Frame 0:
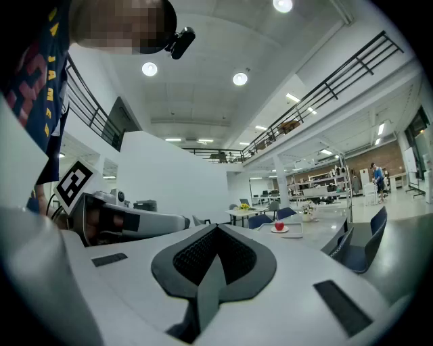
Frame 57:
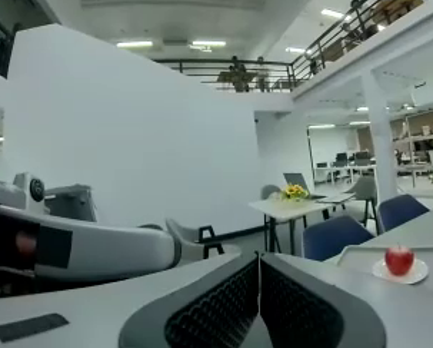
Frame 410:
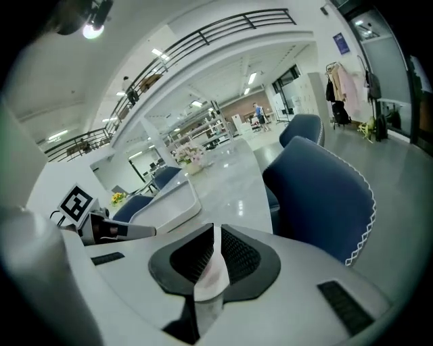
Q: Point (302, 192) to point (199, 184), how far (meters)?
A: approximately 0.39 meters
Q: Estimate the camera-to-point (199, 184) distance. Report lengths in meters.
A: approximately 0.47 meters
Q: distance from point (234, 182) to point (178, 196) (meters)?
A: approximately 0.25 meters
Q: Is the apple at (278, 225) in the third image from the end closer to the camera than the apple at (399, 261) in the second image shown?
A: no
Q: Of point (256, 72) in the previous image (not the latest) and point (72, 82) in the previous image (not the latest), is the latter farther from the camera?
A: no
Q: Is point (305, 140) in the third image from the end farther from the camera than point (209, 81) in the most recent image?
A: no
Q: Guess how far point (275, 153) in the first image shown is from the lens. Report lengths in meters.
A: approximately 3.62 meters
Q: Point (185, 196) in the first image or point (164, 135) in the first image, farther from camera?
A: point (164, 135) in the first image
